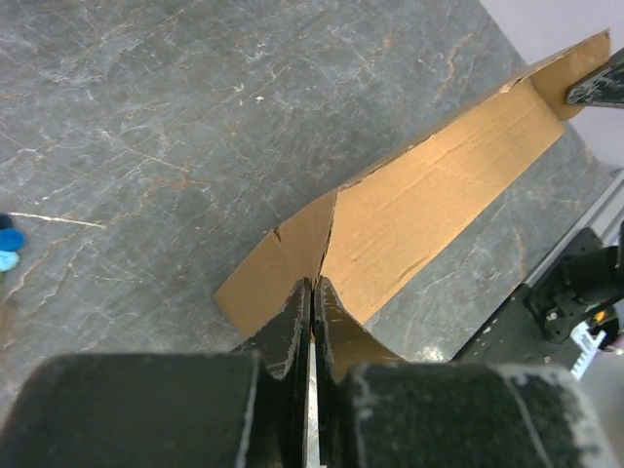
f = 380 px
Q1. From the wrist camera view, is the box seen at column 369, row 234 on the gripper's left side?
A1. no

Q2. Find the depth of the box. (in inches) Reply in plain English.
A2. About 7.6 inches from the camera.

